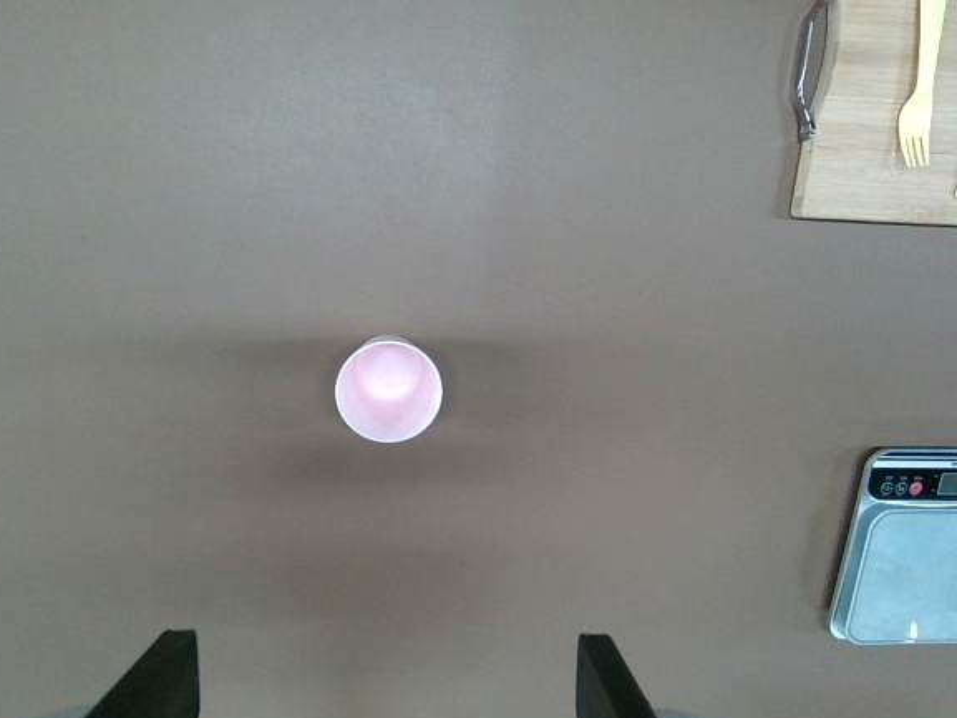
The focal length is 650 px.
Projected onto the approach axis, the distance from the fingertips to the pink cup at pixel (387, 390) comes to 0.38 m.
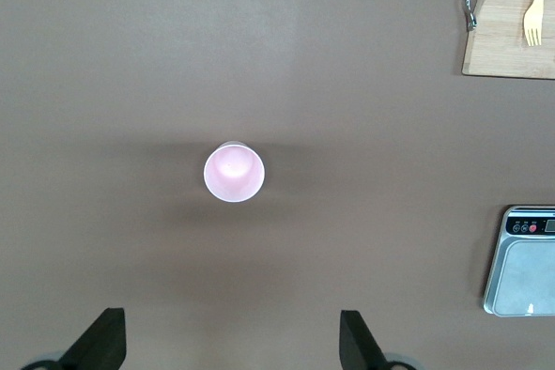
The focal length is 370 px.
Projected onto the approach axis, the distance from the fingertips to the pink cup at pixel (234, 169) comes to 0.38 m.
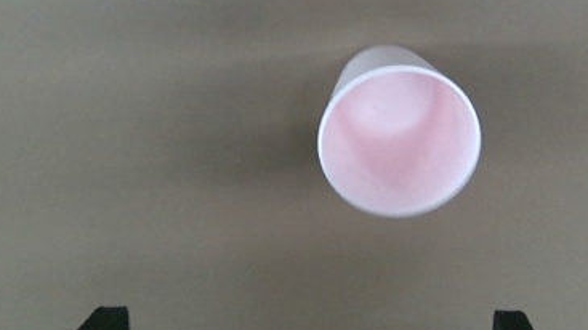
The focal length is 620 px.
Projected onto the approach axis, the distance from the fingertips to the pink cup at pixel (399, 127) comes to 0.21 m.
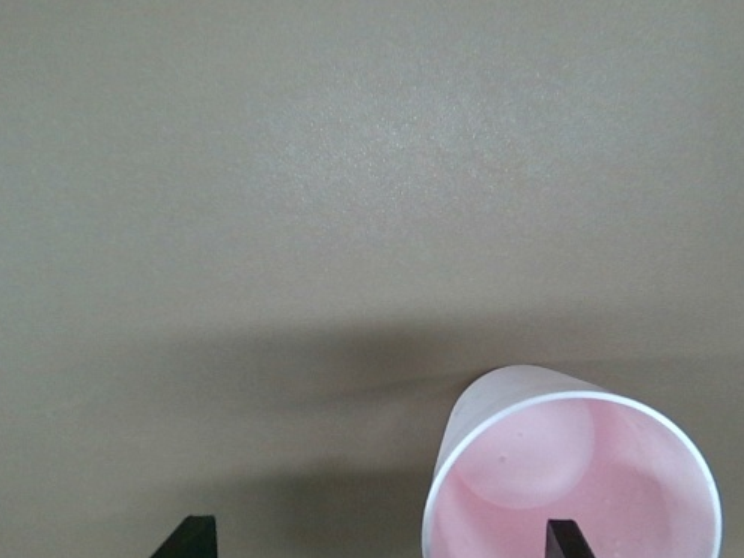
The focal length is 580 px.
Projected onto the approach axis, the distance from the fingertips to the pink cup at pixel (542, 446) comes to 0.06 m.
